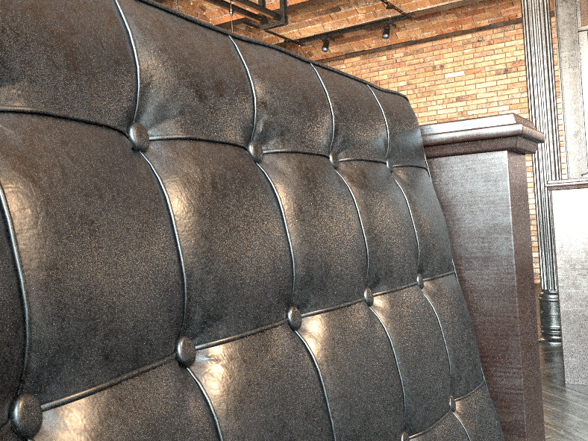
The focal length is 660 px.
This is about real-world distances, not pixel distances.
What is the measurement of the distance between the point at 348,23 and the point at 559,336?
5.07 meters

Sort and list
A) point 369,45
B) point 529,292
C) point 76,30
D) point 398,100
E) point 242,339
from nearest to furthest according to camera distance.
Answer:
1. point 76,30
2. point 242,339
3. point 398,100
4. point 529,292
5. point 369,45

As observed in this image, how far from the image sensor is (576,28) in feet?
18.5

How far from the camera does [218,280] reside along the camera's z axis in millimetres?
539

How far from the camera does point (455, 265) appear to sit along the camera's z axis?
1.13 metres

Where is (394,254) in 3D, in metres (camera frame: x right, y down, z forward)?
(0.13, 0.04, 0.87)

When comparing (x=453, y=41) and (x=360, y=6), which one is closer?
(x=360, y=6)

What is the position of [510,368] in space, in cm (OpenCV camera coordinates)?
(35, 24, 110)

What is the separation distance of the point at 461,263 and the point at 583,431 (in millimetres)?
2305

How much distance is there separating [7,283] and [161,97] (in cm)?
26

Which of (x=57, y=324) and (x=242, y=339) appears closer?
(x=57, y=324)

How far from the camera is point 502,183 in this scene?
1.09 meters

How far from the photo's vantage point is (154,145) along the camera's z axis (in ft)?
1.77

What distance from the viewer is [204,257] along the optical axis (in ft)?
1.74

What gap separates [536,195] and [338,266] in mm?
4700

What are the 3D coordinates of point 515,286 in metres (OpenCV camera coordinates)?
(0.36, 0.11, 1.09)

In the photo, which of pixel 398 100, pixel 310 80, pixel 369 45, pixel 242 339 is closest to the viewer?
pixel 242 339

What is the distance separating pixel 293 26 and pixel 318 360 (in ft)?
28.0

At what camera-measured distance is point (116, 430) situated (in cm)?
39

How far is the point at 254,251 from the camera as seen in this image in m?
0.59

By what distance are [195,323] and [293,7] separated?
24.6 feet

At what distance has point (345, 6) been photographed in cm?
825

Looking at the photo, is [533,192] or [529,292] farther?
[533,192]
